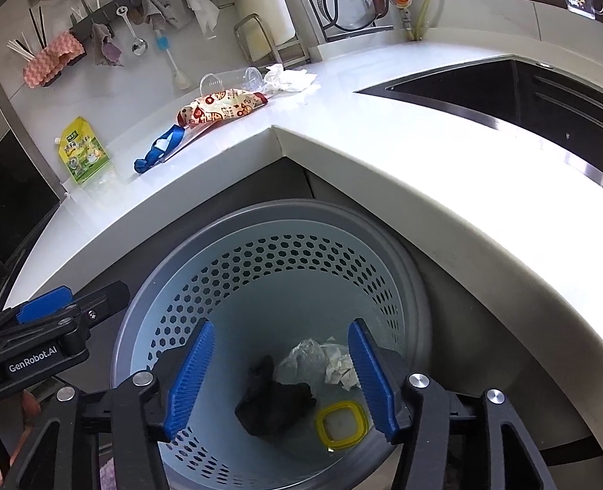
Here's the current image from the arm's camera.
Report the depth value at the black crumpled cloth at (273, 400). [centimeters] Answer: 32.7
Looking from the camera, how much further away is the spot at pixel (291, 421) than the spot at pixel (210, 487) (centimeters)? Answer: 20.3
How much deeper does the spot at pixel (348, 58) sit in the image than the spot at pixel (264, 394) (centimeters)? Answer: 14.6
Depth difference? the spot at pixel (180, 473) vs. the spot at pixel (382, 406). [centimeters] Answer: 5.8
Calculate the distance from the spot at pixel (348, 58) to the black crumpled cloth at (273, 400). [centimeters] Answer: 63.4
Report the depth value at the spot at pixel (92, 282). [centimeters] Answer: 24.0
distance from the spot at pixel (382, 406) to the spot at pixel (180, 473) (centimeters)? Answer: 16.2
